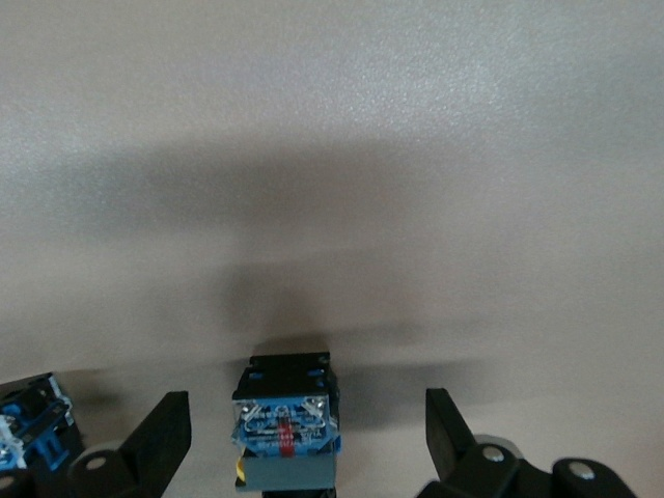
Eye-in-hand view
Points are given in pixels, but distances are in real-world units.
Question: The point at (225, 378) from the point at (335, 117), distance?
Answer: Best guess: 11.1 centimeters.

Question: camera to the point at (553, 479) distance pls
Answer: Somewhere near 9.8 centimeters.

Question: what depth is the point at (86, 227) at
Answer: The depth is 14.8 centimeters.

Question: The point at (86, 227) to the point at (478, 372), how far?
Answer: My estimate is 16.2 centimeters.

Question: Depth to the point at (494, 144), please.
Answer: Roughly 13.7 centimeters.

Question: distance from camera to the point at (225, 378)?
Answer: About 16.5 centimeters from the camera.

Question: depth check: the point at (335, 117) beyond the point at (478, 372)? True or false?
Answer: False

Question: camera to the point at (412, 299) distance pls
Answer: It's roughly 15.3 centimeters from the lens.

